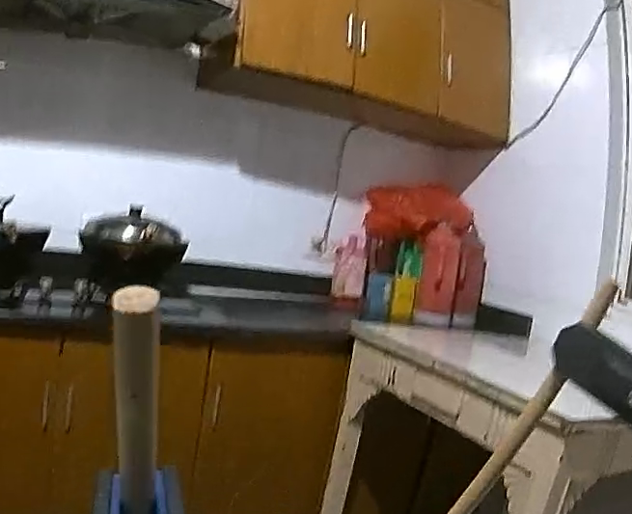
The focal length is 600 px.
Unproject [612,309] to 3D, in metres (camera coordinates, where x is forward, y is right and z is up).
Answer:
(1.829, 1.021, -0.132)

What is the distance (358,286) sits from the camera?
2229 mm

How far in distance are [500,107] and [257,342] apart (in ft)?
4.495

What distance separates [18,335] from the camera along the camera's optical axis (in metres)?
1.244

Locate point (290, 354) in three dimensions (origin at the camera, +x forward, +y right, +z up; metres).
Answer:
(1.590, -0.066, -0.261)

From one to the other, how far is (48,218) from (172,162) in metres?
0.459

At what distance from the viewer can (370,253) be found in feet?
7.386

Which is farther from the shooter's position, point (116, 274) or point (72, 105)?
point (72, 105)

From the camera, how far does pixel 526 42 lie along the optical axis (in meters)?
2.140

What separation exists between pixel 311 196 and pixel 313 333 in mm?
751

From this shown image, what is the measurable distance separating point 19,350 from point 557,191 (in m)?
1.798

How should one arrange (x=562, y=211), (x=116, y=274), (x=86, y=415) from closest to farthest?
(x=86, y=415) → (x=116, y=274) → (x=562, y=211)

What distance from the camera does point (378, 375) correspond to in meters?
1.502

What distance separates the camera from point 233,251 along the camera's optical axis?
2.092 m

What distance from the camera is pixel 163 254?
63.34 inches

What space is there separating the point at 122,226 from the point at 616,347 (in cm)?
153.5

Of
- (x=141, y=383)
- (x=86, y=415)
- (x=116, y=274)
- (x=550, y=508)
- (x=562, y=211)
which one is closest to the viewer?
(x=141, y=383)

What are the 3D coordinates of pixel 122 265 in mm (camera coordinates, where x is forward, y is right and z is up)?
(1580, -534, -20)

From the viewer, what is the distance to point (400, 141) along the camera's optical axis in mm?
2415

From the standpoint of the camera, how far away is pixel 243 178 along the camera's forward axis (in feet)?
6.868

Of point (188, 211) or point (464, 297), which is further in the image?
point (464, 297)

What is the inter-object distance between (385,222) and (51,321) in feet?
4.367

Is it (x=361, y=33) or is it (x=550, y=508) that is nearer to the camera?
(x=550, y=508)
